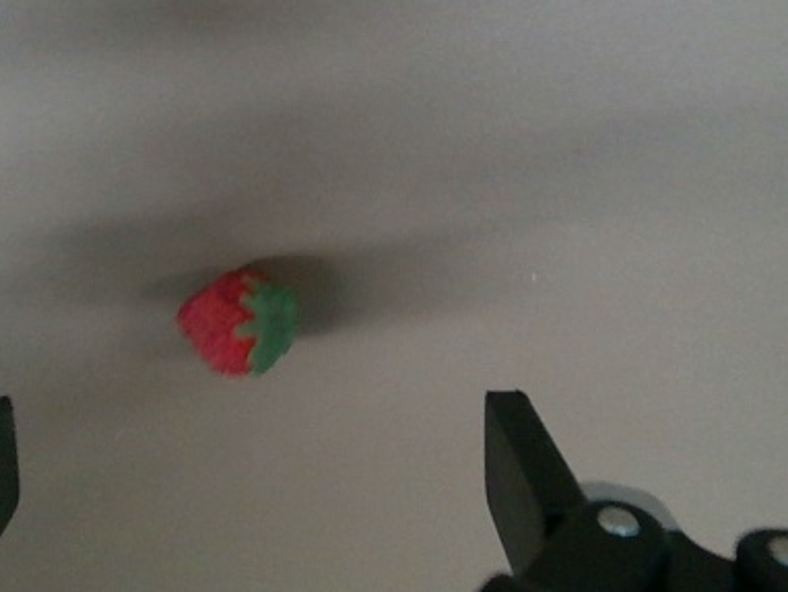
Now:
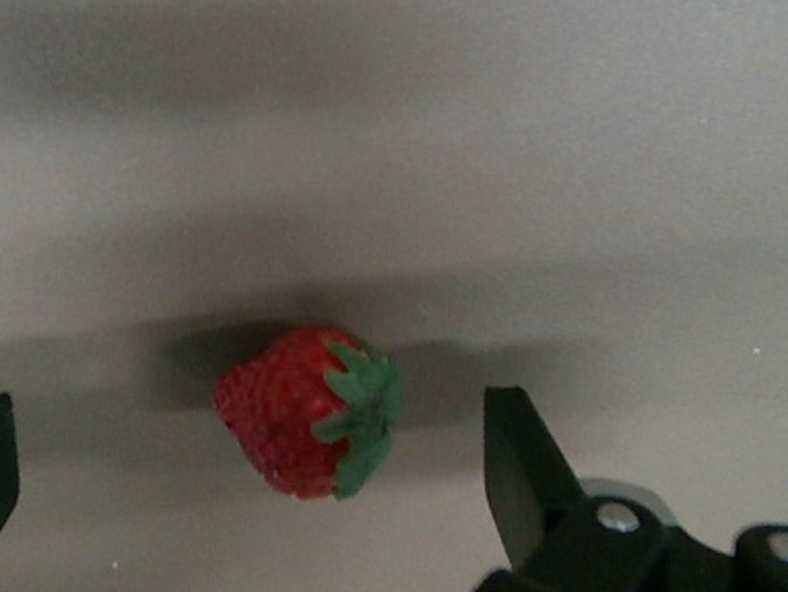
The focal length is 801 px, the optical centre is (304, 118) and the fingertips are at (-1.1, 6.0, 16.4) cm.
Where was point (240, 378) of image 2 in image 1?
[192, 305]
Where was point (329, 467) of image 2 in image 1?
[244, 354]
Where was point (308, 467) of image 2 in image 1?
[232, 356]
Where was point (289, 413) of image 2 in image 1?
[218, 325]
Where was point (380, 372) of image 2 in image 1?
[279, 297]
